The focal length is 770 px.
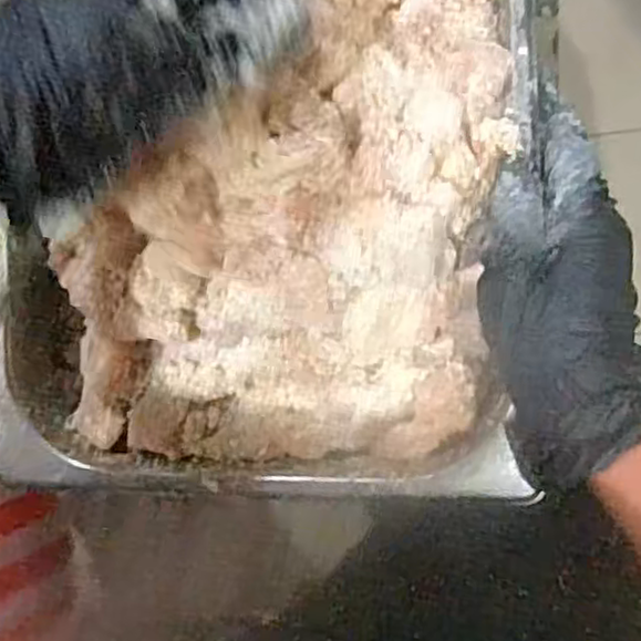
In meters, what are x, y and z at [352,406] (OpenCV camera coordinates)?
(0.015, 0.040, 0.360)

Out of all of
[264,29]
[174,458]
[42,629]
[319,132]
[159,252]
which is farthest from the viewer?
[42,629]

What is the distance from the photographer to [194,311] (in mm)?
352

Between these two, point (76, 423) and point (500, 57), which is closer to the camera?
point (500, 57)

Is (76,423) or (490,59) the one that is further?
(76,423)

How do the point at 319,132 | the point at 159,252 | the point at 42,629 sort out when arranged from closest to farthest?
the point at 319,132, the point at 159,252, the point at 42,629

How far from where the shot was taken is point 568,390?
298 mm

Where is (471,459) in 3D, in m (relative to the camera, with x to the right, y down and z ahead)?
(0.066, 0.061, 0.342)

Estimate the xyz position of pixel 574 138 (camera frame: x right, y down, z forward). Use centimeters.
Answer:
(10.5, -7.5, 31.0)

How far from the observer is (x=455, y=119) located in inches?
12.57

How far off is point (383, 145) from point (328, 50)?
51 mm

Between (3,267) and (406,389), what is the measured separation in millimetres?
204

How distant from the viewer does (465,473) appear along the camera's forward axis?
0.34 metres

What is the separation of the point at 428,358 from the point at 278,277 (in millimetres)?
84

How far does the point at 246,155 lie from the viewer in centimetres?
30.5

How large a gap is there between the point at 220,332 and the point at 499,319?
0.417ft

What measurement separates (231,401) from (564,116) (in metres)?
0.20

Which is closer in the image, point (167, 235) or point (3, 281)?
point (167, 235)

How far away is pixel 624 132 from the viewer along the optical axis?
1.14 meters

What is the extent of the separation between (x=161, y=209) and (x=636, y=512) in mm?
216

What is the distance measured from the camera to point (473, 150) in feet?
1.07

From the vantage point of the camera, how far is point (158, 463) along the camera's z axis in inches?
14.88

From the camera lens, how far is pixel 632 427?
0.29 metres
